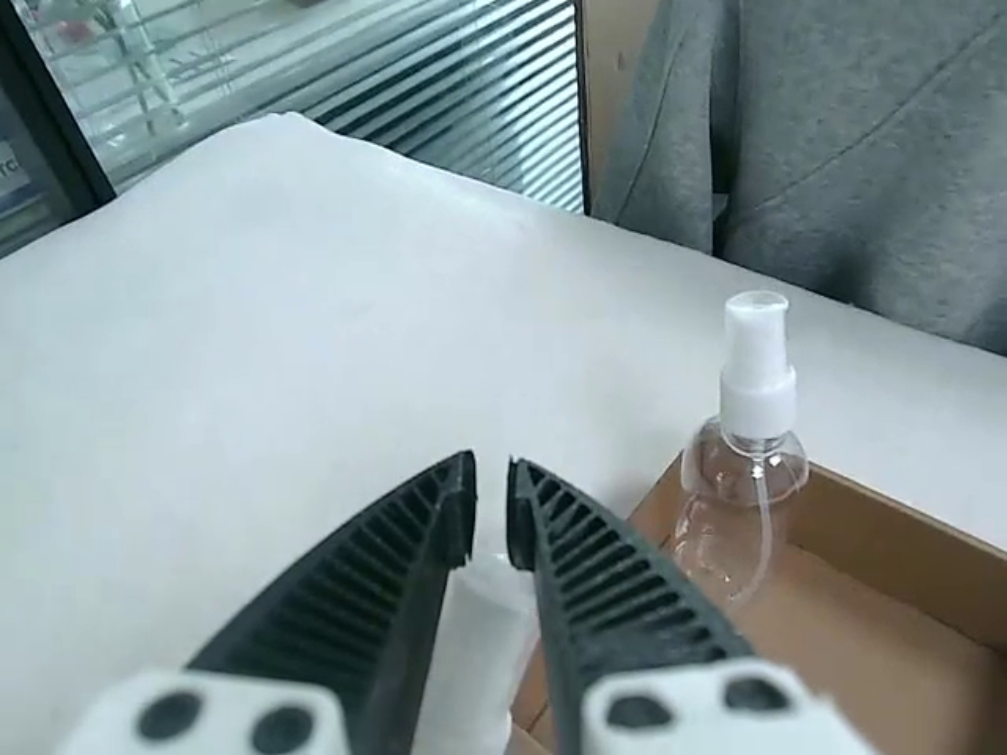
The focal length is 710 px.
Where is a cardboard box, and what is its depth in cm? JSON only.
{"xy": [883, 604], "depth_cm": 31.3}
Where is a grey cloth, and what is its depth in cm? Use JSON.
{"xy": [844, 121], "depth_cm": 44.9}
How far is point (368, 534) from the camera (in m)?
0.105
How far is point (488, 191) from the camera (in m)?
0.607
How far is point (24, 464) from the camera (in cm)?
41.4
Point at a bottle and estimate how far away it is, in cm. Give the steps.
Position in the image: (746, 460)
Opposite edges: (695, 436), (808, 469)
Apparent span = sqrt((808 - 695)^2 + (469 - 436)^2) = 118 px
True span: about 4.3 cm
Depth = focal length * true span / apparent span = 710 * 4.3 / 118 = 25.9 cm
